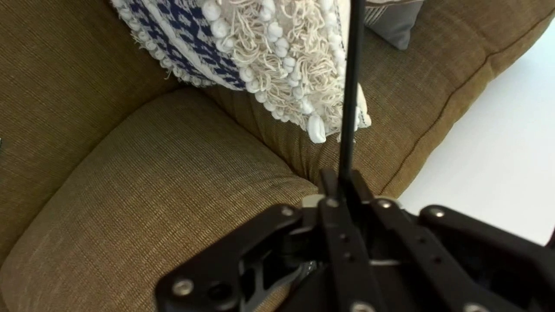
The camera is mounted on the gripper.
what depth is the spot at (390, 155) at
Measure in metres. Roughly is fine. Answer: Approx. 0.57 metres.
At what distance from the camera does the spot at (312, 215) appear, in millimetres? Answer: Approx. 128 millimetres.
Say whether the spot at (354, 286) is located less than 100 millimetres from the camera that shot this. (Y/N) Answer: Y.
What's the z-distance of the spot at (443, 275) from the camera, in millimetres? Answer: Approx. 81 millimetres.
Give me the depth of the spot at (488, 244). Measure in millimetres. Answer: Approx. 102 millimetres.
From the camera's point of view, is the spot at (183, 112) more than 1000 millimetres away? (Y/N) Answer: N.
